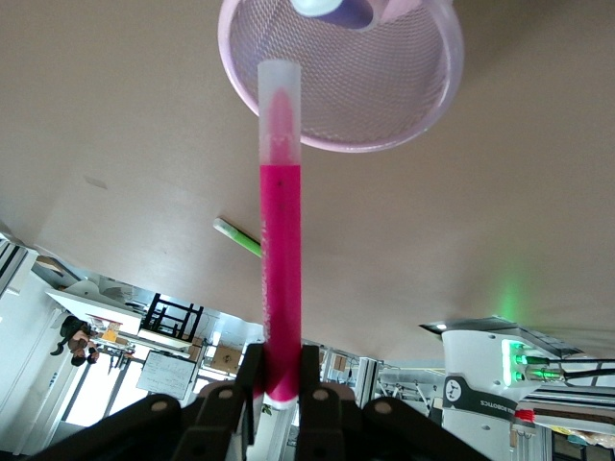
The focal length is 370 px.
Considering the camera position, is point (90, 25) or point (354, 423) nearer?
point (354, 423)

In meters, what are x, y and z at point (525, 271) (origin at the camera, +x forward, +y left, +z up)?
(0.447, -0.260, -0.048)

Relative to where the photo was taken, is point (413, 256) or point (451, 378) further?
point (451, 378)

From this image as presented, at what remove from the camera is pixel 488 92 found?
0.24 meters

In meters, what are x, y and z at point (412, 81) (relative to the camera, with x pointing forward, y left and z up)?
(0.162, -0.045, 0.066)

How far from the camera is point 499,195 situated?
331 millimetres

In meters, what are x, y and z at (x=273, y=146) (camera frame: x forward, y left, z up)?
(0.119, 0.012, 0.027)

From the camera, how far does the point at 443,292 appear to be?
0.57 metres

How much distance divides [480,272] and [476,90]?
0.30 meters

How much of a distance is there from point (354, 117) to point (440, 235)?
282 millimetres

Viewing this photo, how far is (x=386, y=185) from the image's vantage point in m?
0.36

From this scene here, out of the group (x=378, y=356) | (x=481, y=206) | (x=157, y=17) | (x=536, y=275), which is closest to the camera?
(x=157, y=17)

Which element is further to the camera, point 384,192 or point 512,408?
point 512,408

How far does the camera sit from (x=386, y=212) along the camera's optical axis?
15.82 inches

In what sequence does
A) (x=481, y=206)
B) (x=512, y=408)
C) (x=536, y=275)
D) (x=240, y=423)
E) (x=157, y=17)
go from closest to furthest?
(x=240, y=423) < (x=157, y=17) < (x=481, y=206) < (x=536, y=275) < (x=512, y=408)

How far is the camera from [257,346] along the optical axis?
0.499 feet

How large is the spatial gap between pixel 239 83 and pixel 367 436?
0.442 feet

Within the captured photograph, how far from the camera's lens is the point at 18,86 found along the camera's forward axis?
35.3 cm

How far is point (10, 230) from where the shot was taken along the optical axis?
0.87 meters

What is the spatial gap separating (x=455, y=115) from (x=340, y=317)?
669 mm

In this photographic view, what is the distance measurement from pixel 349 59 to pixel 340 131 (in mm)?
35

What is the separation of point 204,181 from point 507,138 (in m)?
0.32

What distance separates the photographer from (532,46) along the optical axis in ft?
0.67
